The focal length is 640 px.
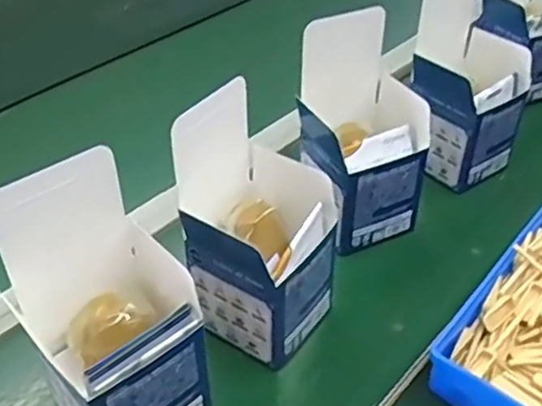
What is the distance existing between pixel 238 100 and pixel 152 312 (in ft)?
0.514

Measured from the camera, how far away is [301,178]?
47.1 centimetres

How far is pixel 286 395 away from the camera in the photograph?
478mm

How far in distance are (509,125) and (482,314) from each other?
0.231 meters

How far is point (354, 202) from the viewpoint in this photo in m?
0.535

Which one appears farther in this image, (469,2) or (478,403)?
(469,2)

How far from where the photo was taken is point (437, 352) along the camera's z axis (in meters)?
0.428

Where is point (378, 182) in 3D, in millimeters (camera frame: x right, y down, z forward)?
(88, -17, 529)

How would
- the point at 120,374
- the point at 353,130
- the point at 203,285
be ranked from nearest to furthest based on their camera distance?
the point at 120,374
the point at 203,285
the point at 353,130

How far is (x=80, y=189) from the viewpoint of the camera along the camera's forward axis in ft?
1.255

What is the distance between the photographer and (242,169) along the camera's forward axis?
1.593ft

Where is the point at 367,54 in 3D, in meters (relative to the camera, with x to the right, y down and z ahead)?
(0.081, -0.125, 0.544)

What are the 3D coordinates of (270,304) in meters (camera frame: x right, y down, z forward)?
(0.000, 0.068, 0.434)

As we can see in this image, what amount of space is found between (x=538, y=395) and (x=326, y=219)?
183mm

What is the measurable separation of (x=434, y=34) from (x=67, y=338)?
417mm

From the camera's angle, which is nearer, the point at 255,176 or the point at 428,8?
the point at 255,176

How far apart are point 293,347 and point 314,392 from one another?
3.7cm

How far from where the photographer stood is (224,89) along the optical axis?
439 mm

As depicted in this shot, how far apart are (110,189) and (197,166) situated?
0.209 ft

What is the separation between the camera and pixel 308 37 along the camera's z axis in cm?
51.4

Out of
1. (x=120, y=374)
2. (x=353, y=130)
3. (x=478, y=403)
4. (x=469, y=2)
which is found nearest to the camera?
(x=120, y=374)

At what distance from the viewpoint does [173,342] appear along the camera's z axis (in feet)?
1.226
